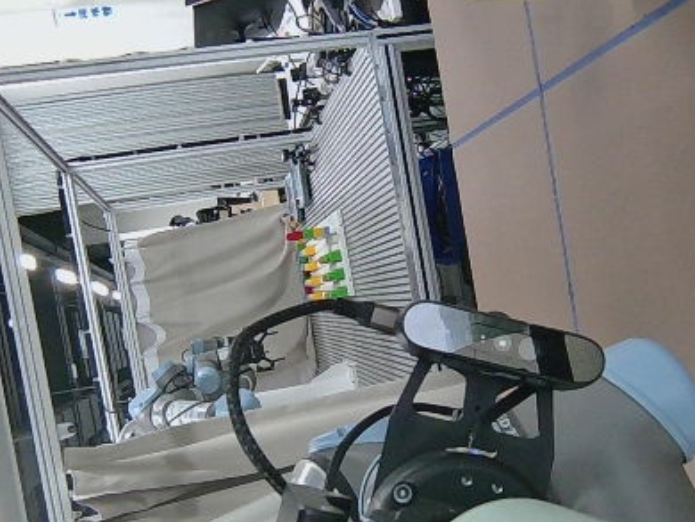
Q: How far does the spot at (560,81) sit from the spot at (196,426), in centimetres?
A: roughly 128.7 cm
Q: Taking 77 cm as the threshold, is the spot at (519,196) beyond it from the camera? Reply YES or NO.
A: YES
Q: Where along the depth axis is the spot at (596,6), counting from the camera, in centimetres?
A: roughly 90.7 cm
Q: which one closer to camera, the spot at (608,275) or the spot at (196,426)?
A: the spot at (608,275)
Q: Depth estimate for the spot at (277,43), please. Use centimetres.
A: roughly 219.7 cm
